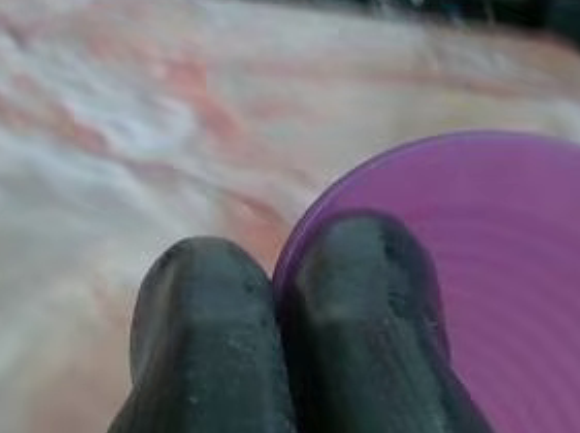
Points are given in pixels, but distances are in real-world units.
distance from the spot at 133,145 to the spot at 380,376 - 41.6 cm.
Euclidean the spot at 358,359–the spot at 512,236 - 6.1 cm.
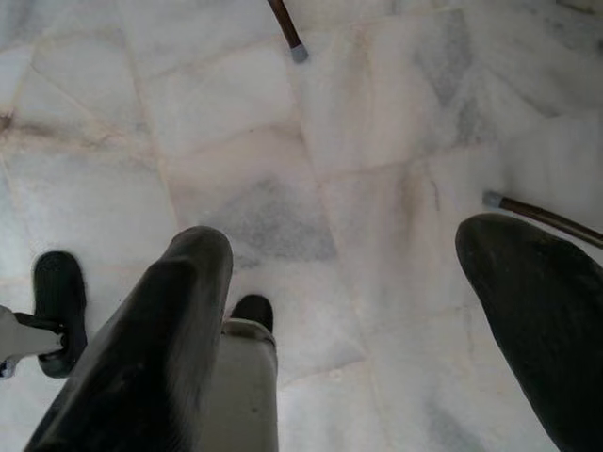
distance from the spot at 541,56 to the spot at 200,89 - 66.4 cm.
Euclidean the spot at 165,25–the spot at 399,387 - 73.5 cm.
